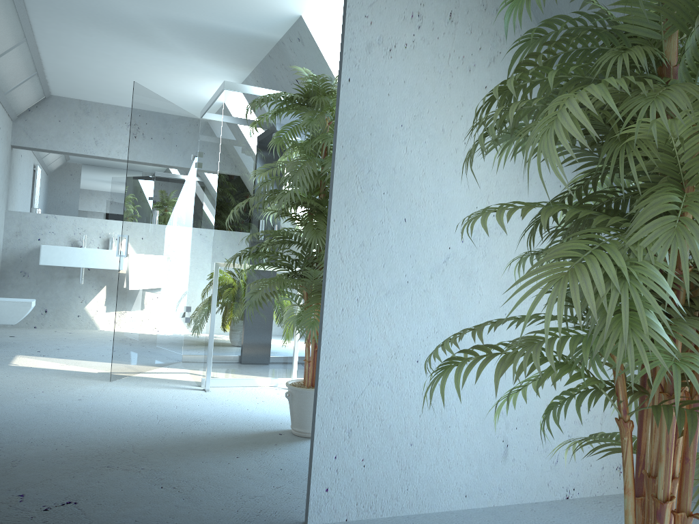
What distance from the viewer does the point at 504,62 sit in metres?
2.35

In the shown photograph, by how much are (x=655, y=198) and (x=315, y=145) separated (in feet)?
4.12

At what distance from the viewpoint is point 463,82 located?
2.28 metres

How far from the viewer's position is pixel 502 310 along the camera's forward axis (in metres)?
2.37

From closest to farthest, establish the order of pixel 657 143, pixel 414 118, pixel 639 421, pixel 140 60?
pixel 657 143 → pixel 639 421 → pixel 140 60 → pixel 414 118

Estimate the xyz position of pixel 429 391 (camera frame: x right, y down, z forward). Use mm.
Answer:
(295, 483, 2248)

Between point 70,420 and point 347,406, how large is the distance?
882 mm

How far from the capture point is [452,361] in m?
1.30

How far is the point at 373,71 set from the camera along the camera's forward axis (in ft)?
7.00

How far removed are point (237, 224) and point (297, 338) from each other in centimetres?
44

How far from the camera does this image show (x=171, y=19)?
6.18 feet

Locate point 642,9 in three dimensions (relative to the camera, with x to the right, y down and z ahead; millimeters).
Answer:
(600, -517, 1242)

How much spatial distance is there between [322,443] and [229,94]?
3.98 ft

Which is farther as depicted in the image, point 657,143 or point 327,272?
point 327,272

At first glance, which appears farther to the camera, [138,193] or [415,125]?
[415,125]

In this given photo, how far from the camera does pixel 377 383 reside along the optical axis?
2.17 meters

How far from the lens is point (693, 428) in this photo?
42.0 inches

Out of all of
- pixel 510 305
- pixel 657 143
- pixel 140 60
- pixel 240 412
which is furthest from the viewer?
pixel 510 305

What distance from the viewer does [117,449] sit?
1.85 m

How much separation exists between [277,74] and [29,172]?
2.69 ft

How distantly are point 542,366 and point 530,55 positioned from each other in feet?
4.77

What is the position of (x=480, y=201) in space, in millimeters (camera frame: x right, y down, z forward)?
(501, -231, 2318)

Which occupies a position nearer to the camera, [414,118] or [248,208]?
[248,208]
